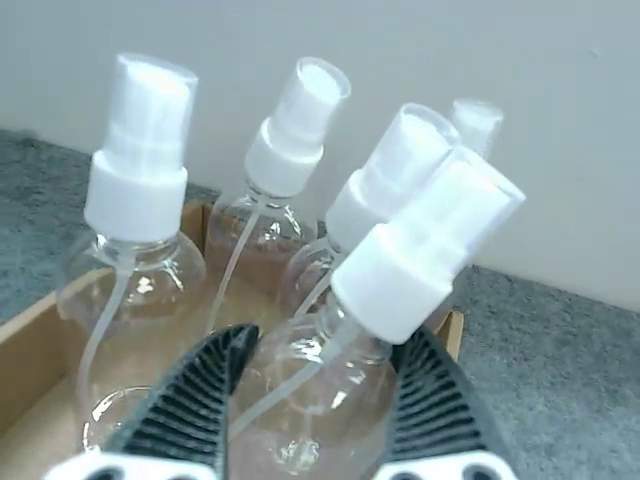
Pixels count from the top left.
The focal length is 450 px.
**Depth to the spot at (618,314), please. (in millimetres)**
332

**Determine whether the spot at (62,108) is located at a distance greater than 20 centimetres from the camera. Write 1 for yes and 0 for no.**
1

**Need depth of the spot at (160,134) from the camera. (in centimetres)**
10.9

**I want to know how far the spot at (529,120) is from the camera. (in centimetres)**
27.8

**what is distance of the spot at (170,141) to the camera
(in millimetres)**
111

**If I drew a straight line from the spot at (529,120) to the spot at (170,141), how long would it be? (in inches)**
9.3

